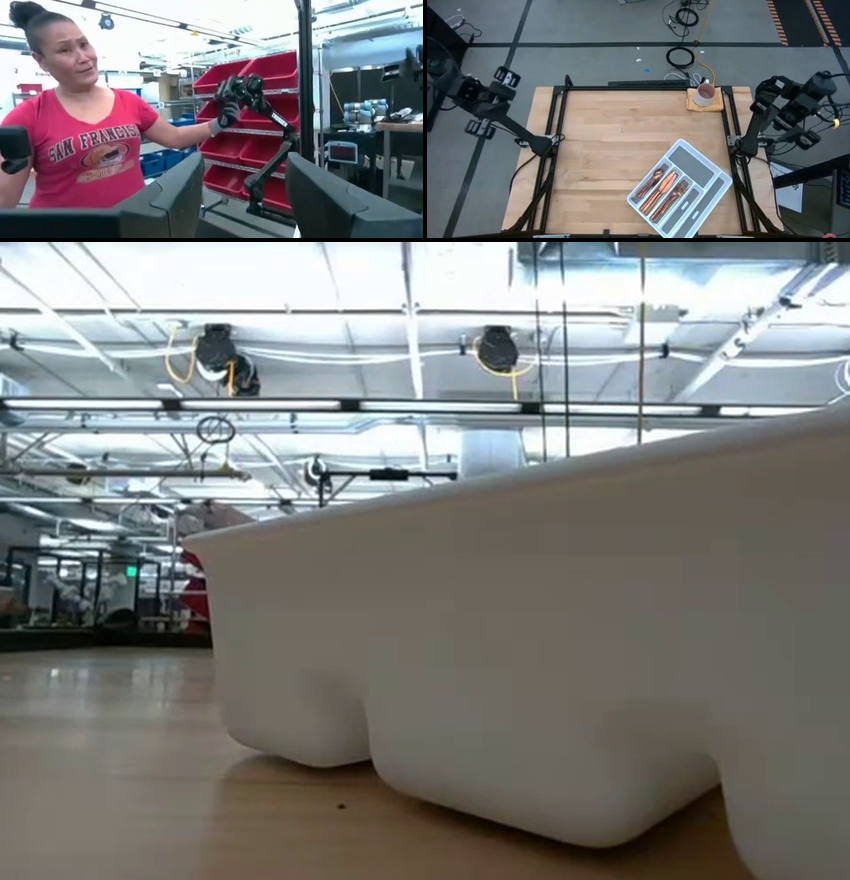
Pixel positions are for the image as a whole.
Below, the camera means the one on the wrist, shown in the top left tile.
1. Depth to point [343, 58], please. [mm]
~4169 mm
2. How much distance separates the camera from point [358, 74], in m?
~3.605 m
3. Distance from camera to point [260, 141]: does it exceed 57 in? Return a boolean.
true
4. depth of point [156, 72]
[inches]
~138.2 in
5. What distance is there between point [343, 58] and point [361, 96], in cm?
~98.2 cm
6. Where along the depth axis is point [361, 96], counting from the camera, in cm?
~354.9 cm
